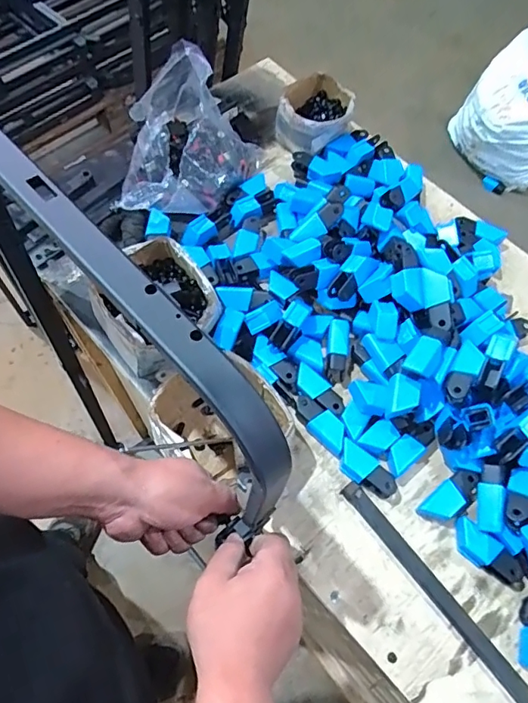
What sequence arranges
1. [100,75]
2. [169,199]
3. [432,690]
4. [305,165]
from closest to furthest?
[432,690], [169,199], [305,165], [100,75]

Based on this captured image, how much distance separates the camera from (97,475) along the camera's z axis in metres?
0.398

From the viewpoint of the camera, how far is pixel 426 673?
0.534 m

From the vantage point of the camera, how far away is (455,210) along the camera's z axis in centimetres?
85.6

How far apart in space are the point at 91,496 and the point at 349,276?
433mm

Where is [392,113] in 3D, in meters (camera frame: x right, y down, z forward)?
(0.482, -0.894, 1.856)

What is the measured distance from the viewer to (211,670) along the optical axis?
34.9 centimetres

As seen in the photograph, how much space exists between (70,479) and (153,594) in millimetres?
942

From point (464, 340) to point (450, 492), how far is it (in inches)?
7.55

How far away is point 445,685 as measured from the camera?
531 millimetres

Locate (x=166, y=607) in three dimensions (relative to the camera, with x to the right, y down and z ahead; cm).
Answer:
(-23.3, 61.5, 118.7)

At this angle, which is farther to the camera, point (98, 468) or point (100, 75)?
point (100, 75)

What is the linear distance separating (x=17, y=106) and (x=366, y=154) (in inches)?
51.85

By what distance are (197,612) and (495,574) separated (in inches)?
15.38

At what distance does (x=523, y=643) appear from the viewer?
0.543 metres

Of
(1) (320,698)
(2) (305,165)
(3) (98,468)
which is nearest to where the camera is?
(3) (98,468)

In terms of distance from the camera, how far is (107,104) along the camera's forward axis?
177.3cm

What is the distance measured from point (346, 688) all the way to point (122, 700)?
0.945 metres

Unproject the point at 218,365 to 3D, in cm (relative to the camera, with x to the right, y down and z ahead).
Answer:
(-3.2, 1.0, 35.0)

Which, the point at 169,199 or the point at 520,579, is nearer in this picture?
the point at 520,579

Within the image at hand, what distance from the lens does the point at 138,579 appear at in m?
1.187

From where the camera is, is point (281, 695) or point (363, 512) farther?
point (281, 695)

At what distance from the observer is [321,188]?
803 millimetres
